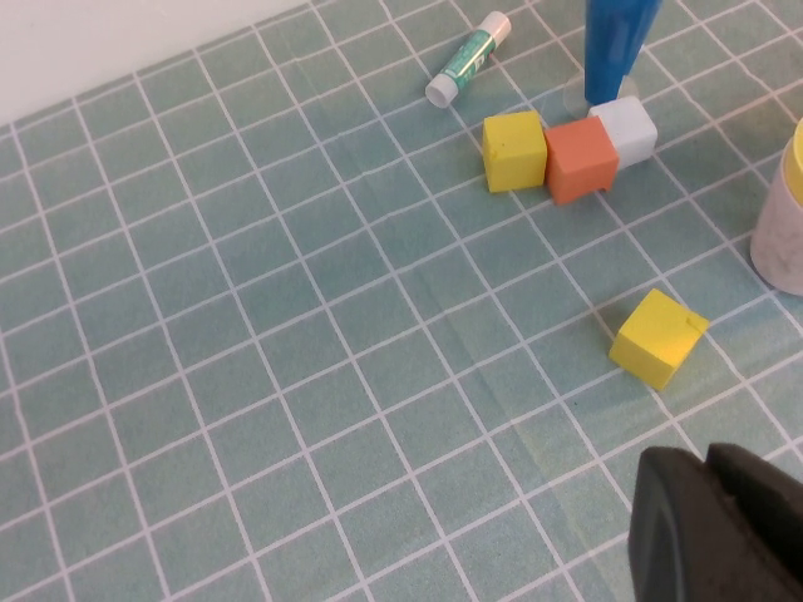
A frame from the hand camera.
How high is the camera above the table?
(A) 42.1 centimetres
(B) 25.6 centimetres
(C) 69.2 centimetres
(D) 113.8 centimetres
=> (A) 42.1 centimetres
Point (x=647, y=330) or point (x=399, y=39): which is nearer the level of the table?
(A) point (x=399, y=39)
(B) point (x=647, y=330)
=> (A) point (x=399, y=39)
